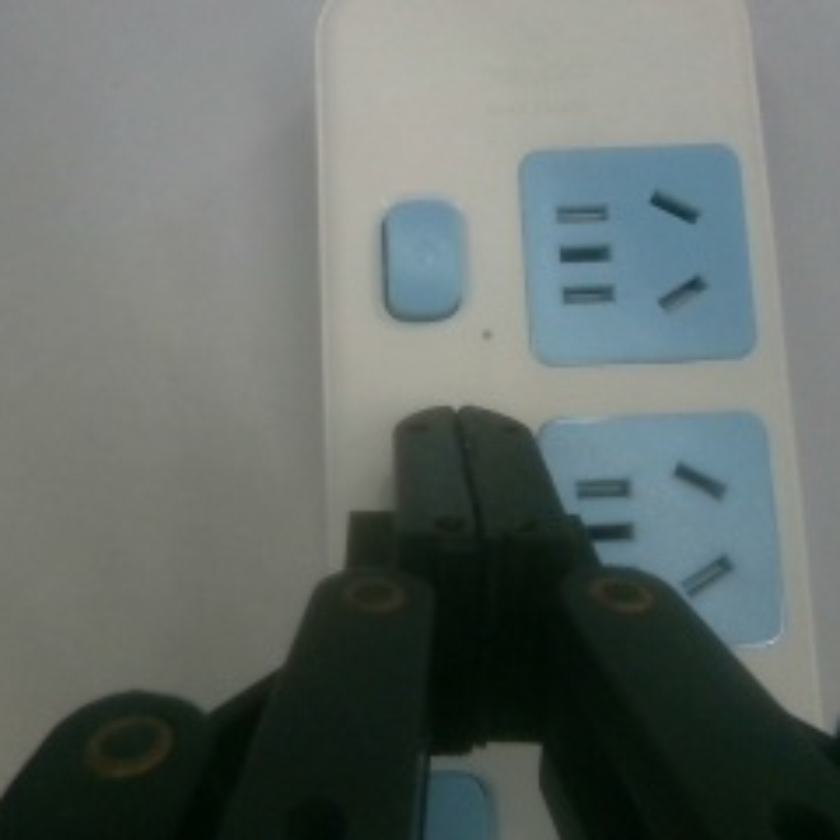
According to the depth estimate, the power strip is 0.115 m from the camera.
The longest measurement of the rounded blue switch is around 0.019 m.
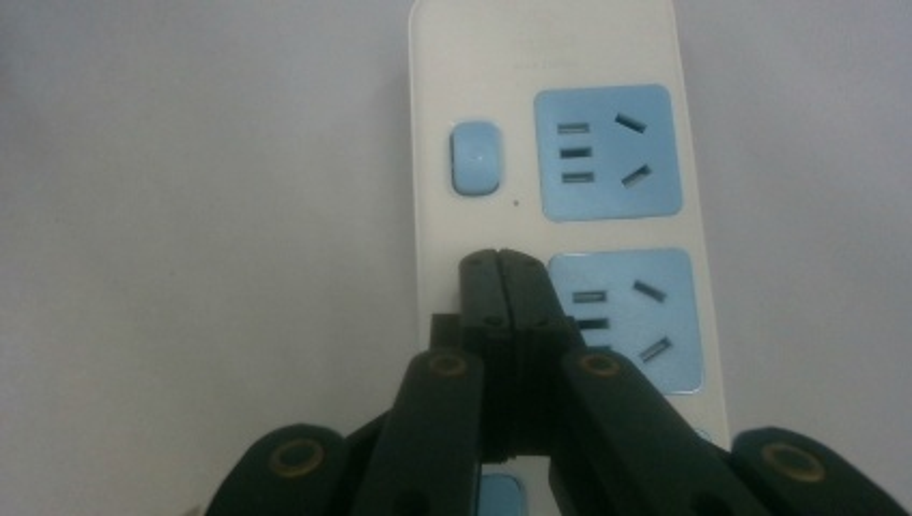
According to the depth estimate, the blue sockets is 0.116 m from the camera.
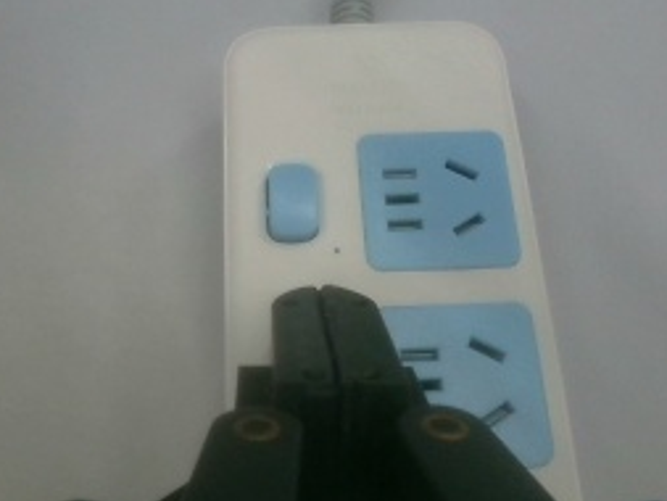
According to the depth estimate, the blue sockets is 0.131 m from the camera.
